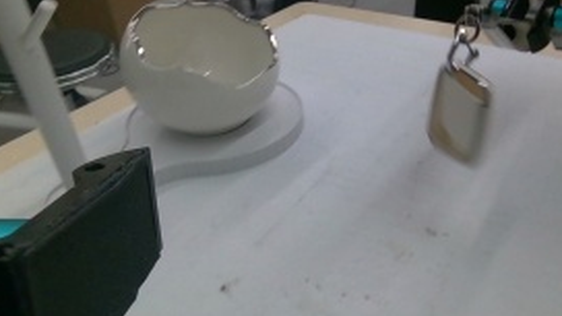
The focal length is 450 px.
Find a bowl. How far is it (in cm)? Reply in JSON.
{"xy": [197, 52], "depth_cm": 43.5}
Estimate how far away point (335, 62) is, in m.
0.567
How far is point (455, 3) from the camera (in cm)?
215.6
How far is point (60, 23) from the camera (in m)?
2.285
